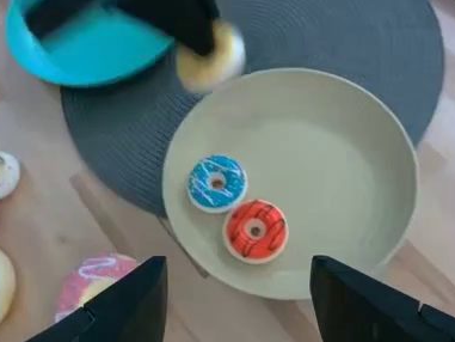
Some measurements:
Q1. Reading the image from its left edge, does the tiny orange-frosted donut at (256, 232) come later than the pink donut at (105, 268)?
(1) no
(2) yes
A1. 2

Q2. If the arm's fingers were set just wide enough for the beige plate at (314, 136), would they be too narrow for the tiny orange-frosted donut at (256, 232)?
(1) no
(2) yes
A2. 1

Q3. Should I tell someone to clear more table space for the beige plate at (314, 136) than for the blue donut at (216, 188)?
(1) yes
(2) no
A3. 1

Q4. Assuming grippers parked at each side edge of the image and the closer one picks things up, will the right gripper pick up the pink donut at (105, 268)?
(1) yes
(2) no
A4. 2

